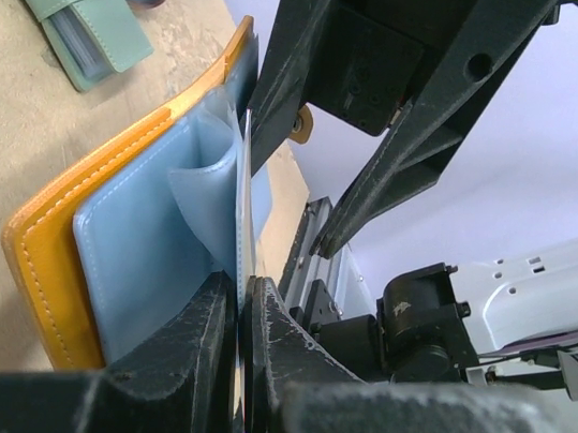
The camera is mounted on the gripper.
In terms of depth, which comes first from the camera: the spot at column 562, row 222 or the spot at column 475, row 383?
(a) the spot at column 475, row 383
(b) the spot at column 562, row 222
a
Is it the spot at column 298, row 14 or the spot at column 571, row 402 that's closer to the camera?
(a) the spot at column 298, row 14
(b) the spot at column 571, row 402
a
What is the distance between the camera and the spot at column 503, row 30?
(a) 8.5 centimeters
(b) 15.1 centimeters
b
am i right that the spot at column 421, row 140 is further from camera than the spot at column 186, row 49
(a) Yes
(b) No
b
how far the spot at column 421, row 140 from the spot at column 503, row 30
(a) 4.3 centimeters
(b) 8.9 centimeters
a
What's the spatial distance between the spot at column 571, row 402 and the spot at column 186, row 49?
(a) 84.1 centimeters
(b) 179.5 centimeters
a
